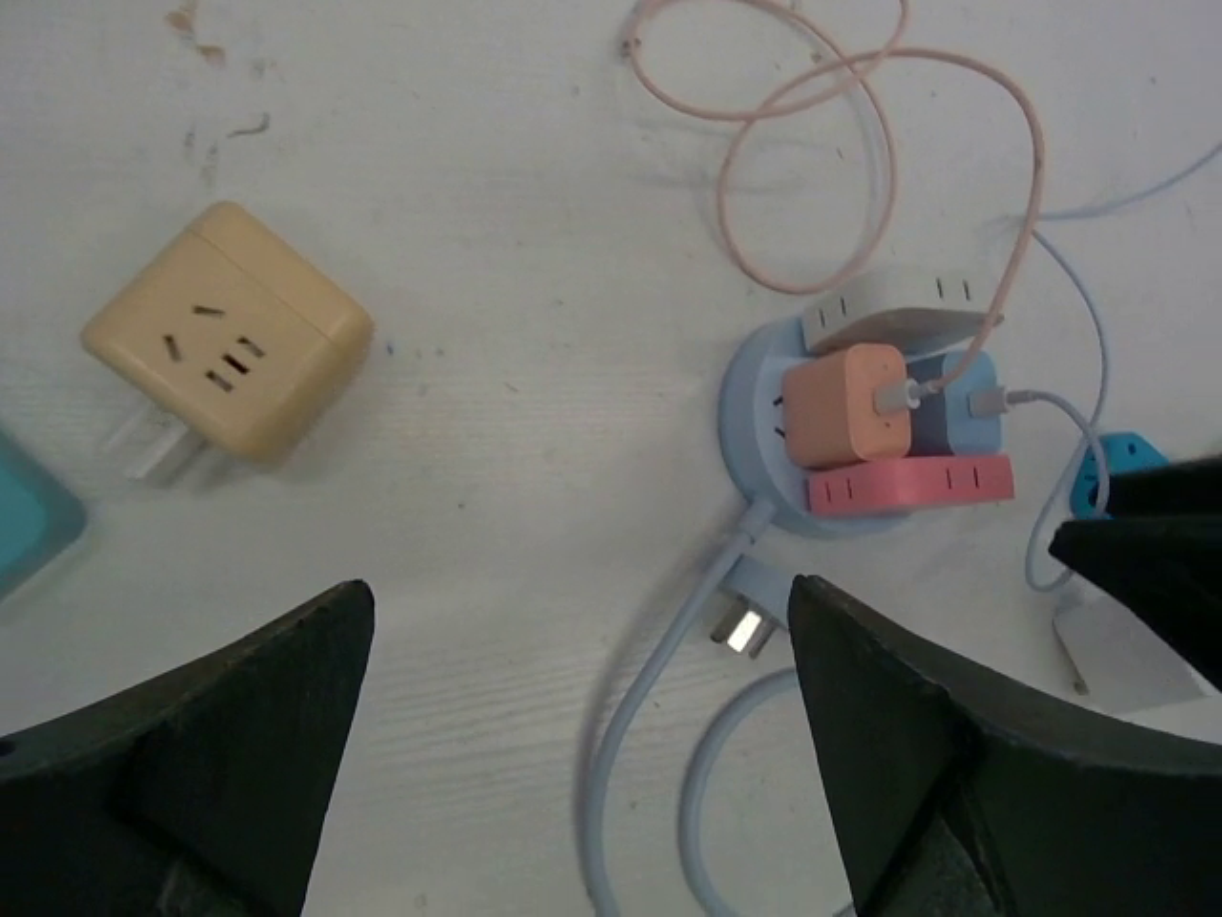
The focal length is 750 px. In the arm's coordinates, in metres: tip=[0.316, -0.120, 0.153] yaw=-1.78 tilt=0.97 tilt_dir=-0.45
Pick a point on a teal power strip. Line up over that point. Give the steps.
Teal power strip: at (41, 514)
Going straight down, the gripper lands at: (469, 559)
Error right in the picture ≈ -0.127 m
Error up in the picture ≈ 0.015 m
Picture right, in the arm's axes = (cos(yaw), sin(yaw)) = (cos(-1.78), sin(-1.78)) = (-0.208, -0.978)
Picture up, in the arm's axes = (-sin(yaw), cos(yaw)) = (0.978, -0.208)
Move = error right · picture right + error up · picture up = -0.127 · (-0.208, -0.978) + 0.015 · (0.978, -0.208) = (0.041, 0.121) m
Target = tip + move = (0.316, -0.120) + (0.041, 0.121) = (0.357, 0.001) m
Distance to move = √(0.041² + 0.121²) = 0.128 m
Lined up before the move (within 0.02 m)? 0.128 ≥ 0.02, so no
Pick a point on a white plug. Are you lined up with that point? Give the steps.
White plug: at (919, 310)
Going straight down, the gripper lands at: (469, 559)
Error right in the picture ≈ 0.142 m
Error up in the picture ≈ 0.089 m
Picture right, in the arm's axes = (cos(yaw), sin(yaw)) = (cos(-1.78), sin(-1.78)) = (-0.208, -0.978)
Picture up, in the arm's axes = (-sin(yaw), cos(yaw)) = (0.978, -0.208)
Move = error right · picture right + error up · picture up = 0.142 · (-0.208, -0.978) + 0.089 · (0.978, -0.208) = (0.058, -0.157) m
Target = tip + move = (0.316, -0.120) + (0.058, -0.157) = (0.374, -0.277) m
Distance to move = √(0.058² + (-0.157)²) = 0.167 m
Lined up (within 0.02 m)? 0.167 ≥ 0.02, so no
